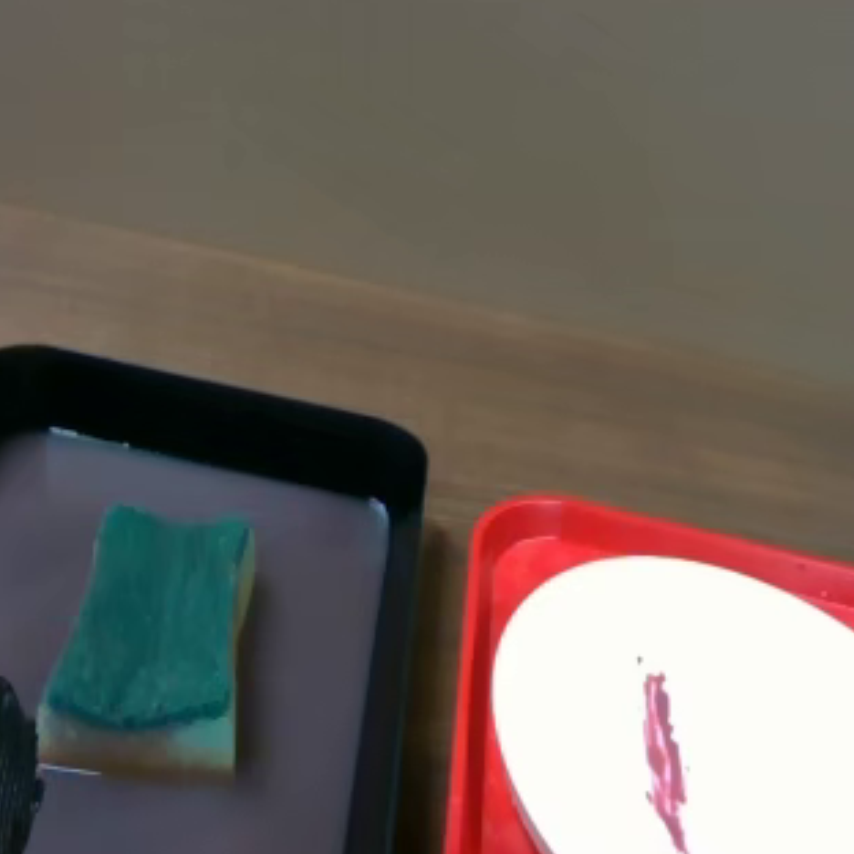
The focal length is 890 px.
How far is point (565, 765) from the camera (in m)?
0.295
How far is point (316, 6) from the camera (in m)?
0.518
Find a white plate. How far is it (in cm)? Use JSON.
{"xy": [792, 713], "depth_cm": 34.7}
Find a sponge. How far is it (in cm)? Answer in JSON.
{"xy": [135, 718], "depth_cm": 24.6}
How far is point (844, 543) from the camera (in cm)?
47.5
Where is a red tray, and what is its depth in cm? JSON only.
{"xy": [543, 535], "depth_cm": 40.4}
